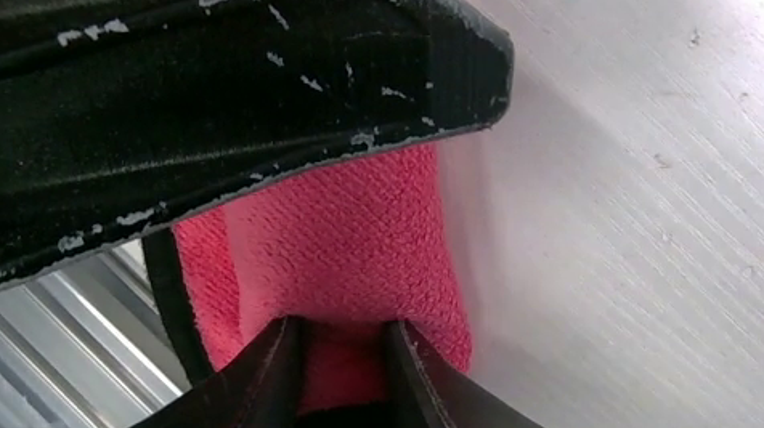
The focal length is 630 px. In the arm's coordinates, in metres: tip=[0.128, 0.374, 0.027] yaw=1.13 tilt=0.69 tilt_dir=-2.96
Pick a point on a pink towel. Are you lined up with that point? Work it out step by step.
Pink towel: pixel (339, 247)
Going straight down, the gripper lands at: (340, 329)
Gap right in the picture ≈ 0.005 m
Gap up in the picture ≈ 0.023 m
Picture right, in the arm's axes = (cos(yaw), sin(yaw)) = (cos(1.13), sin(1.13)) = (0.427, 0.904)
Picture up, in the arm's axes = (-sin(yaw), cos(yaw)) = (-0.904, 0.427)
Move = gap right * picture right + gap up * picture up = 0.005 * (0.427, 0.904) + 0.023 * (-0.904, 0.427) = (-0.019, 0.014) m
Goal = tip + move = (0.128, 0.374) + (-0.019, 0.014) = (0.109, 0.388) m
Length of the move = sqrt((-0.019)^2 + 0.014^2) = 0.024 m
Lined up (within 0.02 m)? 0.024 >= 0.02, so no
